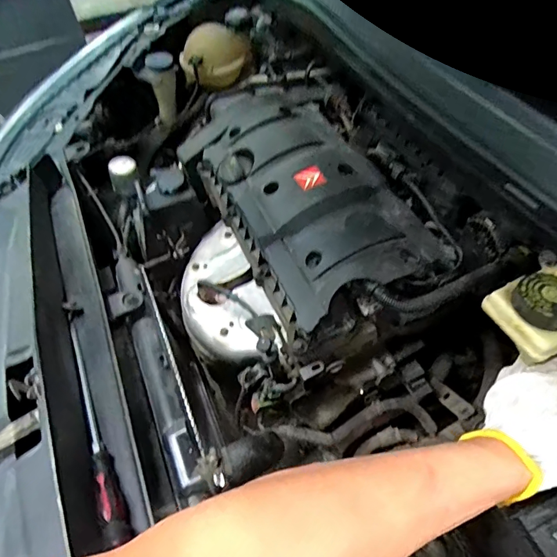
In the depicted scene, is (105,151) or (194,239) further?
(105,151)

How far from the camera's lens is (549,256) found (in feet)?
1.235

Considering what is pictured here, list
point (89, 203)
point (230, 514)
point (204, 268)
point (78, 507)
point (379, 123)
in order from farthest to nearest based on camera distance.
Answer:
point (89, 203)
point (204, 268)
point (379, 123)
point (78, 507)
point (230, 514)

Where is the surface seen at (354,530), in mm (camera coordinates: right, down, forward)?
(48, 159, 264)

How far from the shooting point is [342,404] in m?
0.617

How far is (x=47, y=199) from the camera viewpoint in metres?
0.702

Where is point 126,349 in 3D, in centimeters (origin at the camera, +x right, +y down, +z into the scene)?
(-21.8, 10.2, 60.1)

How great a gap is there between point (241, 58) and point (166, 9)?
18.3cm

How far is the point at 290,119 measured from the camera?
2.277 ft

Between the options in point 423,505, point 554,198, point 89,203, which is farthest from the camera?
point 89,203

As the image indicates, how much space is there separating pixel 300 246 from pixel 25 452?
0.402 metres

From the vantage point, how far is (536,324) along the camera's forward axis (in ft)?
1.113

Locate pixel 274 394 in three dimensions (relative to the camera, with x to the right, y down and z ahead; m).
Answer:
(-0.006, 0.147, 0.532)

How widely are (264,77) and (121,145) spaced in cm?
35.5

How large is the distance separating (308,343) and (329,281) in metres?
0.079

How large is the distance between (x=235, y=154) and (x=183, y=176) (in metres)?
0.113

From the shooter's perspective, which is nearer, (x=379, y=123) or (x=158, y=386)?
(x=158, y=386)

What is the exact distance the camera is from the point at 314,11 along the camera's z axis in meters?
0.597

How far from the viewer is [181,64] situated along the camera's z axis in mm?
937

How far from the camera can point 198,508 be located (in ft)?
0.848

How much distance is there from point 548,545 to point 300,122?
1.963ft

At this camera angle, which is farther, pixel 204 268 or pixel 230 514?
pixel 204 268

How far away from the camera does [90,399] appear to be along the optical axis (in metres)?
0.491
